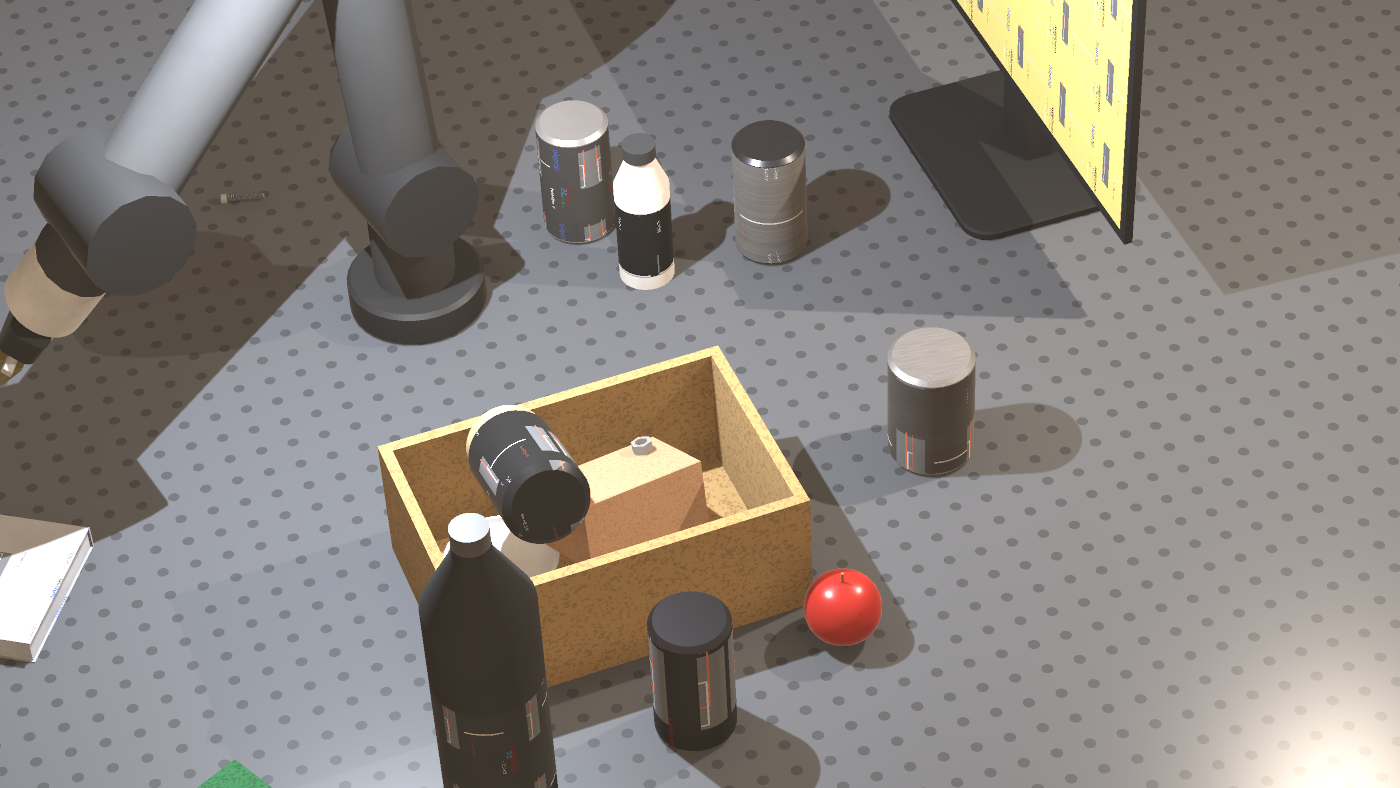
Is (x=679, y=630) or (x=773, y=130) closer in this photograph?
(x=679, y=630)

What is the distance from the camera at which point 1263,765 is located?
2.697 m

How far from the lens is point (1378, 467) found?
2.930 meters

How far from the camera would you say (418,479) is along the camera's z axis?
2.854 metres

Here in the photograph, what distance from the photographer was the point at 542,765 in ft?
8.625

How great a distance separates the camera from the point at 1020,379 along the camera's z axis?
3.027 metres

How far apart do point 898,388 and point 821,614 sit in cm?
22.7

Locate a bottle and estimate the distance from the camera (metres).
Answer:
(486,666), 2.523 metres

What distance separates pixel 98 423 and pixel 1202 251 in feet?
3.291

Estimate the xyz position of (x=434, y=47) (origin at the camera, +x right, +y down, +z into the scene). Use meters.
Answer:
(-0.262, -0.342, 3.408)

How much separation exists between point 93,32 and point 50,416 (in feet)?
1.826

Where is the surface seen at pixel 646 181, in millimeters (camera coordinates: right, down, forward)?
(-47, -188, 3055)

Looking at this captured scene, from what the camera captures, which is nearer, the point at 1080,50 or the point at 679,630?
the point at 679,630

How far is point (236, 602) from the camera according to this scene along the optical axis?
2.870 meters

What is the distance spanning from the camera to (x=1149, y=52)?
3.355 meters

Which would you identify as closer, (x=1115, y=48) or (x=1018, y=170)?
(x=1115, y=48)

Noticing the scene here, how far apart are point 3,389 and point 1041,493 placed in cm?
92.5

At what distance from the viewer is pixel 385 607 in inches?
112.57

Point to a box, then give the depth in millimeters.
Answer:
[637,500], 2809 millimeters
